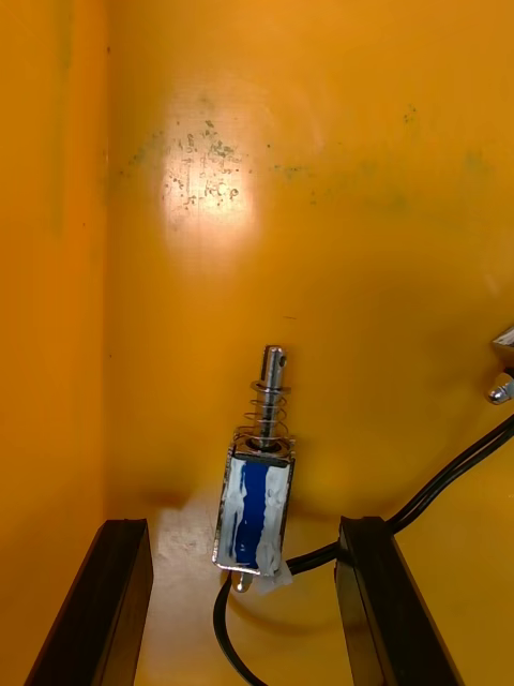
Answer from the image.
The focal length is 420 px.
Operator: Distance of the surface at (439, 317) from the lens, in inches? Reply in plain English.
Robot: 4.0 in or so.
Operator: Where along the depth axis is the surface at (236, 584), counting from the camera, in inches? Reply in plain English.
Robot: Somewhere near 4.2 in.
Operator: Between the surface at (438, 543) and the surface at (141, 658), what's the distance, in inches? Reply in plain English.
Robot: Best guess: 3.7 in.
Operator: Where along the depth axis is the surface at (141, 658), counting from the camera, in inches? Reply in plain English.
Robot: It's roughly 5.0 in from the lens.
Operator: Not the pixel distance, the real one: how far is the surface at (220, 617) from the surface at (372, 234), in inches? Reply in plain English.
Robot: Just about 4.4 in.
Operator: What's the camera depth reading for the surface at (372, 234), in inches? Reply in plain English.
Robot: Roughly 3.9 in from the viewpoint.
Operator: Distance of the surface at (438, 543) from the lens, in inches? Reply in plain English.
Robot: Its depth is about 4.4 in.
